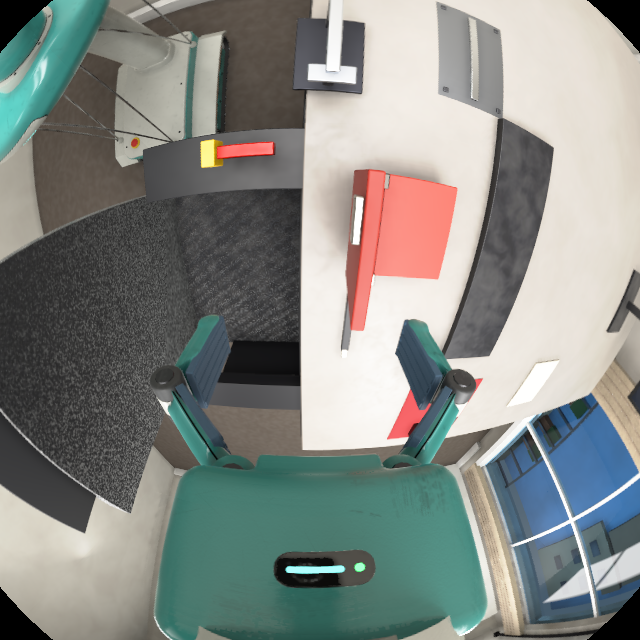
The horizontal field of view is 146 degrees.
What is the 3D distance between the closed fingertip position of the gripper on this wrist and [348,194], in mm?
296

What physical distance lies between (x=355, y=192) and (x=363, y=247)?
101 mm

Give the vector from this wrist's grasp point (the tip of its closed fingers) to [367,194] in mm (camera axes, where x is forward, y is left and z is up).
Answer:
(38, -40, 105)

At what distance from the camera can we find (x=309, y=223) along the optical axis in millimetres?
374

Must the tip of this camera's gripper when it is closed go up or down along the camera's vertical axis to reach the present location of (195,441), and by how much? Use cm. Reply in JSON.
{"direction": "down", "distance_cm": 3.3}

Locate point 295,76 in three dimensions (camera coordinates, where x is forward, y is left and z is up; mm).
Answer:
(234, 34, 343)

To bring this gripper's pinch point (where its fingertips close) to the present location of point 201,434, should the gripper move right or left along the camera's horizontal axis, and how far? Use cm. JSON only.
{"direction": "left", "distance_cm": 3.5}

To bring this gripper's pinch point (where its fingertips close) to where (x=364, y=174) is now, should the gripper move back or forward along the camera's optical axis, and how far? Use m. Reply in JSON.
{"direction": "forward", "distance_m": 0.048}

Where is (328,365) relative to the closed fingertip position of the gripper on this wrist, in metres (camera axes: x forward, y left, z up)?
(0.410, -0.022, -0.092)

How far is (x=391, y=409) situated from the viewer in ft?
2.153

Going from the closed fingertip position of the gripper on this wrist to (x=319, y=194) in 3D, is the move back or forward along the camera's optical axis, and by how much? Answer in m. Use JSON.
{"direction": "forward", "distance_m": 0.213}

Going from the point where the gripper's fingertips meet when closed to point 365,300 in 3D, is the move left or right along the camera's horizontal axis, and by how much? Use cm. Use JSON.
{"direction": "right", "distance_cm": 4.5}

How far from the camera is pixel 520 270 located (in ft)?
1.325

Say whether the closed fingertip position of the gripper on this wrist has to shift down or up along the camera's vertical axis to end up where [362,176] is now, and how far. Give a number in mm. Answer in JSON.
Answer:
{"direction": "up", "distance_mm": 136}

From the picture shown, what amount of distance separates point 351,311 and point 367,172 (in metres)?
0.131

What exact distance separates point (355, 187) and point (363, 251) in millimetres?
110

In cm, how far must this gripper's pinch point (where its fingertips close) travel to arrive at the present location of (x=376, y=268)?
25.2

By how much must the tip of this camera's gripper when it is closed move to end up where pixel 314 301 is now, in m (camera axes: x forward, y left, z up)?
(0.318, 0.007, 0.042)

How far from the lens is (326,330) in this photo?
0.492 m

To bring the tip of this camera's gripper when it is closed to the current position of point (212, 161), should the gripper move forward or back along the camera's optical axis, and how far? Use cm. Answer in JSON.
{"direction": "forward", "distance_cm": 11.2}
